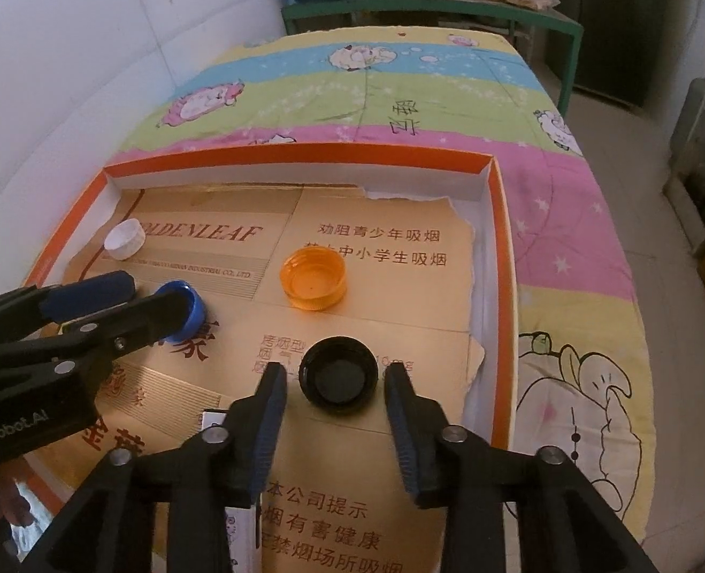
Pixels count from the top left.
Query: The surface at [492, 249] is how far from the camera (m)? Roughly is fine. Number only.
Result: 0.14
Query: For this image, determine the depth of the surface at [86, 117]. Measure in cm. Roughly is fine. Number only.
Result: 26
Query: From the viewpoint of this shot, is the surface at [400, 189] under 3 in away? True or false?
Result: false
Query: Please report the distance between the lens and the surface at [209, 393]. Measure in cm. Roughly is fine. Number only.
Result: 13
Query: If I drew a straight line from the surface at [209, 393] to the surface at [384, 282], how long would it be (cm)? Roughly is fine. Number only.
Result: 10
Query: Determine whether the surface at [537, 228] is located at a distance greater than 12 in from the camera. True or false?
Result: false
